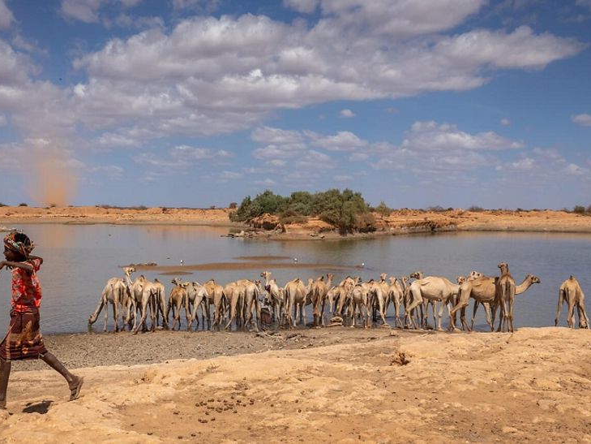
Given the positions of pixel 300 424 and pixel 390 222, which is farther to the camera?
pixel 390 222

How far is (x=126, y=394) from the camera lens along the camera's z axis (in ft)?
24.5

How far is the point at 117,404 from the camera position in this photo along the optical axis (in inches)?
279

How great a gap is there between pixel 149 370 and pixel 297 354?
375 centimetres

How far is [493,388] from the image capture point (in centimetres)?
800

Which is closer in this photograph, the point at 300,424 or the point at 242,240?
the point at 300,424

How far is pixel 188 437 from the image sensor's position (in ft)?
20.1

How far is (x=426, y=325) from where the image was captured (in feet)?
58.7

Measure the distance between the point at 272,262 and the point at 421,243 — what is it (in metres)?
22.6

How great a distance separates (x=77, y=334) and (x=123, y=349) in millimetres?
3032

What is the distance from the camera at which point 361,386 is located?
797 cm

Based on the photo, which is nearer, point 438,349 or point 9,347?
point 9,347

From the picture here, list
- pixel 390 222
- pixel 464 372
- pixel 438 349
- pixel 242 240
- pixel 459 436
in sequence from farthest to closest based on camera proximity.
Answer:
pixel 390 222 → pixel 242 240 → pixel 438 349 → pixel 464 372 → pixel 459 436

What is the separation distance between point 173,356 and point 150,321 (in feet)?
24.4

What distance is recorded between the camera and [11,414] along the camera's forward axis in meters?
6.54

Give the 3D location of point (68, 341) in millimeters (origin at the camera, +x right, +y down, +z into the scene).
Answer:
(-6255, 3292, 15393)

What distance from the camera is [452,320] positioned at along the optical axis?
17.4 metres

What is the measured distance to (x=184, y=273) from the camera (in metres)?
31.6

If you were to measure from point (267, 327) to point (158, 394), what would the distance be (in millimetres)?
10732

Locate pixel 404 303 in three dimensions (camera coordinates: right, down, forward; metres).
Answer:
(3.51, 2.65, 18.76)

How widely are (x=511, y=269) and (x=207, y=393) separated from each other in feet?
94.4

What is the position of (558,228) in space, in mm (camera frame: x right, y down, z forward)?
(35781, 904, 80663)

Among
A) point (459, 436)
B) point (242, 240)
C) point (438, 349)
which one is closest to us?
point (459, 436)
